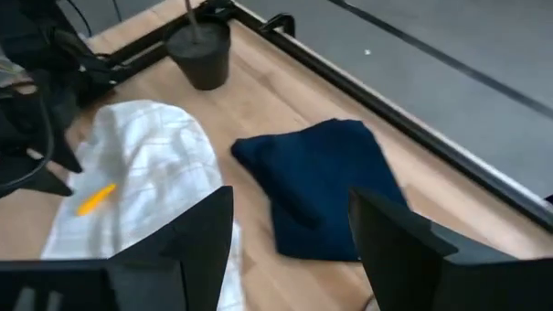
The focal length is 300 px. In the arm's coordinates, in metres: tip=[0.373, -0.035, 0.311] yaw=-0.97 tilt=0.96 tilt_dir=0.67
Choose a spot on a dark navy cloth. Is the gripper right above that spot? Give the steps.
Dark navy cloth: at (316, 161)
Where the gripper would land: (299, 302)
Offset right in the picture ≈ 0.040 m
Offset up in the picture ≈ 0.199 m
Picture right, in the arm's axes = (cos(yaw), sin(yaw)) = (cos(-0.97), sin(-0.97)) = (0.565, -0.825)
Picture up, in the arm's axes = (-sin(yaw), cos(yaw)) = (0.825, 0.565)
Move = offset right × picture right + offset up × picture up = 0.040 × (0.565, -0.825) + 0.199 × (0.825, 0.565) = (0.187, 0.079) m
Goal = tip + move = (0.373, -0.035) + (0.187, 0.079) = (0.560, 0.044) m
Distance to move = √(0.187² + 0.079²) = 0.203 m
Lined up (within 0.02 m)? 0.203 ≥ 0.02, so no
